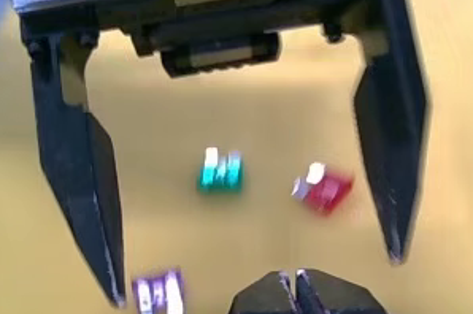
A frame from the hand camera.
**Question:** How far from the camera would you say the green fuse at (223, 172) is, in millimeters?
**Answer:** ~255 millimeters

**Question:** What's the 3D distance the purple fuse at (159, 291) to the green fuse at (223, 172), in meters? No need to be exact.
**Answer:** ~0.06 meters

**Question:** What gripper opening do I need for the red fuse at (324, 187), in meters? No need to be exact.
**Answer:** ~0.02 meters

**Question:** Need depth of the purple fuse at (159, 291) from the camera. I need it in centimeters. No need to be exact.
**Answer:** ~23 centimeters

